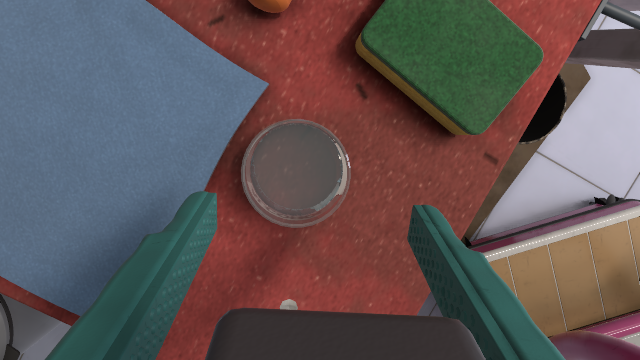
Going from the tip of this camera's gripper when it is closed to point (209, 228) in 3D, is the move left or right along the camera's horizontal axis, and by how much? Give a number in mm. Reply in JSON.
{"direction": "left", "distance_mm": 39}

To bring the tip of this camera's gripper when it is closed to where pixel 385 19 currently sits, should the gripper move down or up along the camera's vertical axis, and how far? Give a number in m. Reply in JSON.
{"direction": "up", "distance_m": 0.107}

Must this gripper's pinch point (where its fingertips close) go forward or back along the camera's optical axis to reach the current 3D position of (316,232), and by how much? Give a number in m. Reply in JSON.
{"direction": "forward", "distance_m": 0.105}

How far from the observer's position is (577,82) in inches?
39.86

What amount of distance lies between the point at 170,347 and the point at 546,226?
90.1 centimetres

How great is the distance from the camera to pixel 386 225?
27.4cm

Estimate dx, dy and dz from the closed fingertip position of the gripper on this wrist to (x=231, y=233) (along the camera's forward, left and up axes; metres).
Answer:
(0.102, 0.058, -0.021)

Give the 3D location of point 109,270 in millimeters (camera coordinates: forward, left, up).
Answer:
(266, 141, -60)

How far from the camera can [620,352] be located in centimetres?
50.7

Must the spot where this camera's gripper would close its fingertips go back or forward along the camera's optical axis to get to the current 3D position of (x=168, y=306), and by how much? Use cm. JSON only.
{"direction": "back", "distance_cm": 6.1}

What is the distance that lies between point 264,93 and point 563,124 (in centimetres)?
102.9

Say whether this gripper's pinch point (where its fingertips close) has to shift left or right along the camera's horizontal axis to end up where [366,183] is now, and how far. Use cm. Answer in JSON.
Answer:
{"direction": "right", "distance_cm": 3.4}

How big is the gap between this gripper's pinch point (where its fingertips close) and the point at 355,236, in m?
0.112

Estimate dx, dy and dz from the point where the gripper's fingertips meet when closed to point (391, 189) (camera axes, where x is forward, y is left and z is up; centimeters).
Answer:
(10.4, -5.1, 0.9)

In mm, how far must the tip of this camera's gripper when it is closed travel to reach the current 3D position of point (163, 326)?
77

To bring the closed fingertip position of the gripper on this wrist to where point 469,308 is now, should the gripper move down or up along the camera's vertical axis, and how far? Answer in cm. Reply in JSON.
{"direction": "down", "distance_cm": 1.9}

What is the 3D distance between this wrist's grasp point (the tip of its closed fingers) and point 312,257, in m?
0.113

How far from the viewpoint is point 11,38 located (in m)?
0.246

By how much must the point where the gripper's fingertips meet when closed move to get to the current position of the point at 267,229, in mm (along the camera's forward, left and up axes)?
(103, 33, -18)

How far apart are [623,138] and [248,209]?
115.8cm
